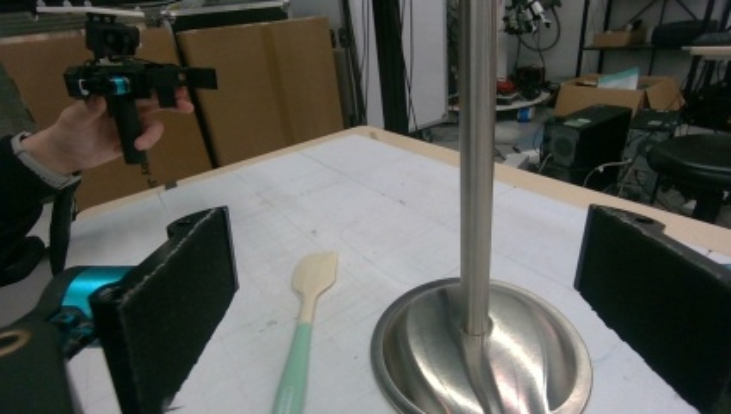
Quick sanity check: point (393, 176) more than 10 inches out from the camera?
Yes.
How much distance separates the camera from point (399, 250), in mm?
I'd say 384 millimeters.
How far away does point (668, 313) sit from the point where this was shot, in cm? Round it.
I'd say 7 centimeters.
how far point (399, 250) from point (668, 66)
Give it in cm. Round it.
Straight line: 313 centimeters.
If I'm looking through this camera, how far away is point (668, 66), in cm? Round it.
Its depth is about 254 centimeters.
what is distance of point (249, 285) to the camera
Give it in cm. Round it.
I'd say 36 centimeters.
